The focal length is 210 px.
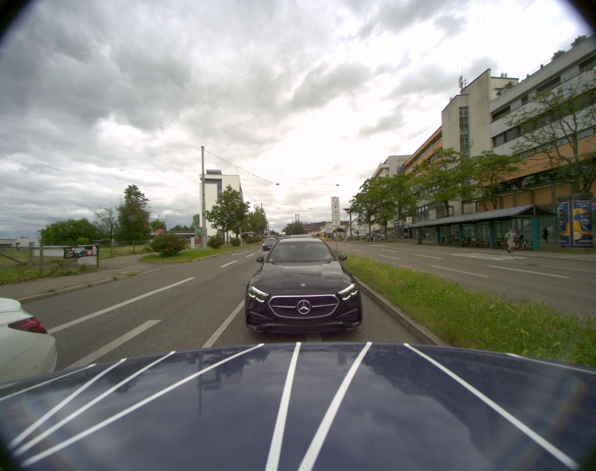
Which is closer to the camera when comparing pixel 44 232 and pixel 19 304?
pixel 19 304

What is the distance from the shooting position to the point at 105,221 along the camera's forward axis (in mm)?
45161

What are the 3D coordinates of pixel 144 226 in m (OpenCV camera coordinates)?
(-35.74, -2.57, 48.40)

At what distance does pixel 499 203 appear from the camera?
92.6 ft

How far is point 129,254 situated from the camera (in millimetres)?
18702

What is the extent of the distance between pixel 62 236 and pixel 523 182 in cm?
7282

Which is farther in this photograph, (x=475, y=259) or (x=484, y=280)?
(x=475, y=259)

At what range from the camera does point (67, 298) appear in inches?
253

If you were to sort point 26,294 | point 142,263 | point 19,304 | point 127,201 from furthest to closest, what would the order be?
point 127,201
point 142,263
point 26,294
point 19,304

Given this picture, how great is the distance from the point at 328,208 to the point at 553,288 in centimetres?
1054

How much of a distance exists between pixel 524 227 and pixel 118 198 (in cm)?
7122

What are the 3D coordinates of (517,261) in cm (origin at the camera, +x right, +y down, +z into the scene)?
(1402, 151, 1344)

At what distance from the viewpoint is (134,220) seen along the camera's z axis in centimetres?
4650

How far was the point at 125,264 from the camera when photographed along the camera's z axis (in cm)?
1341

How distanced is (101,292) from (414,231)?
2222 inches

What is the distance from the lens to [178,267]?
12.6m

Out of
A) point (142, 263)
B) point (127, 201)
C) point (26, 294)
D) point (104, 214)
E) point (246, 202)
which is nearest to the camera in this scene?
point (26, 294)

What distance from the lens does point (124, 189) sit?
49.8m

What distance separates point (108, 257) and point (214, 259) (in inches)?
341

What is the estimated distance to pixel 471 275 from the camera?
862 cm

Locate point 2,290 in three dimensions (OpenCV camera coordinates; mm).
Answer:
(-9680, 1710, 6822)

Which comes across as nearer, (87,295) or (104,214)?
(87,295)

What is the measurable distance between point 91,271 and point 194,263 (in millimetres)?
5147
